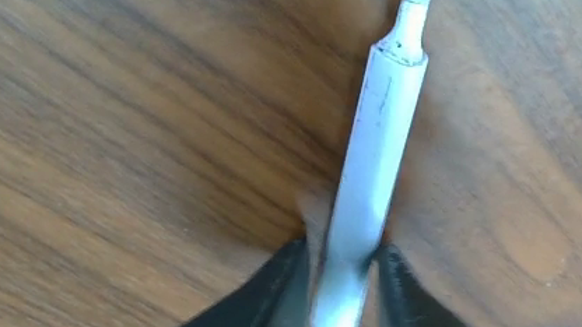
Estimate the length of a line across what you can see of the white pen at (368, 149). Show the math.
Actual size ≈ 1.3 cm
Edge pixels: (349, 145), (401, 158)
Size in the image = √((401 − 349)² + (158 − 145)²) = 54 px
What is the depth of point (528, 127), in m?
0.135
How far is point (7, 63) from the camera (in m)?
0.116
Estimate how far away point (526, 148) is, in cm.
13.9
